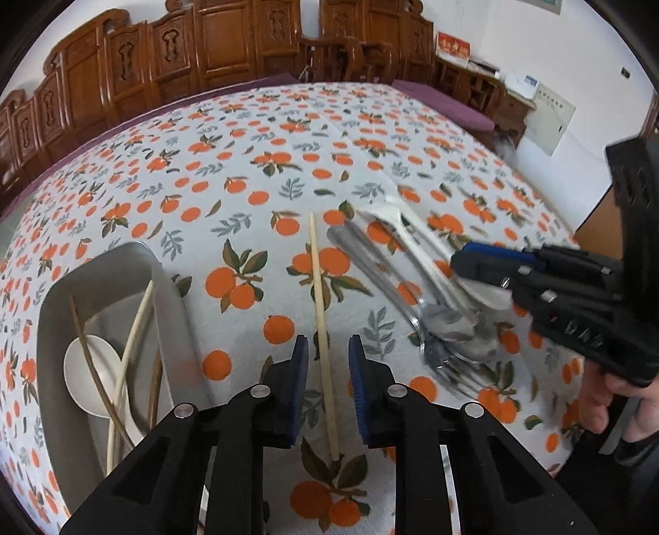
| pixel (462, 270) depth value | 142 mm |
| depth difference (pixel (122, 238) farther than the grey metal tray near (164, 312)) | 77 mm |
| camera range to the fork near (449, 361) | 161 mm |
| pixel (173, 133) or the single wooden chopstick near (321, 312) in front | The single wooden chopstick near (321, 312) |
